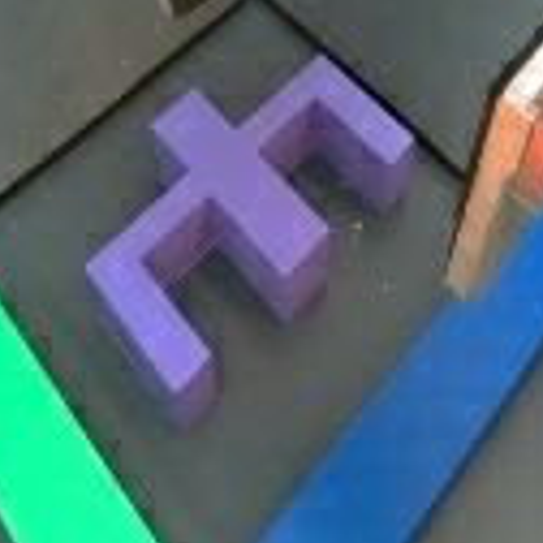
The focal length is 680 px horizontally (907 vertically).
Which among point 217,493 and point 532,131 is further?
point 217,493

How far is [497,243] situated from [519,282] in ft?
0.538

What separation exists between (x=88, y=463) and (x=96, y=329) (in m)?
0.077

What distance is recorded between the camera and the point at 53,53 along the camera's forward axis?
0.365 metres

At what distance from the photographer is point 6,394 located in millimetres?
272

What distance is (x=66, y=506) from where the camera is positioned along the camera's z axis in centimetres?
25.2

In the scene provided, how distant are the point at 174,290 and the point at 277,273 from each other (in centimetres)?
6.0

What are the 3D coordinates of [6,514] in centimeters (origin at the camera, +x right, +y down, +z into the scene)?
(-9.7, 6.7, 25.1)

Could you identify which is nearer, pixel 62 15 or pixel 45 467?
pixel 45 467

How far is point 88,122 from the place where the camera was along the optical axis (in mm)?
378

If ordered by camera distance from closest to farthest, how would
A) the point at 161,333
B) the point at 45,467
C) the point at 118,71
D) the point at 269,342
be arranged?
the point at 45,467, the point at 161,333, the point at 269,342, the point at 118,71

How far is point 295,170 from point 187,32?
3.94 inches

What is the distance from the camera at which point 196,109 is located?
1.148 feet

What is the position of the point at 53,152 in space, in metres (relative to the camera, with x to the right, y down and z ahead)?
(-0.120, -0.049, 0.373)

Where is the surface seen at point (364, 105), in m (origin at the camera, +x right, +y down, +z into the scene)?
(0.048, -0.065, 0.348)

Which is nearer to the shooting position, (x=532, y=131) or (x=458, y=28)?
(x=532, y=131)

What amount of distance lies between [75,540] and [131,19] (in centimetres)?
23.0

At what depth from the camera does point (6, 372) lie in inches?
10.87

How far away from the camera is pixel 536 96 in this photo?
0.384ft

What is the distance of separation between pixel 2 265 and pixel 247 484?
154 mm

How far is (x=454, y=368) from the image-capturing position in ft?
0.902

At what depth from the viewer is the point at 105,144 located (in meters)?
0.380

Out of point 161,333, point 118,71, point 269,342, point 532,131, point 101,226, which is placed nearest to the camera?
point 532,131
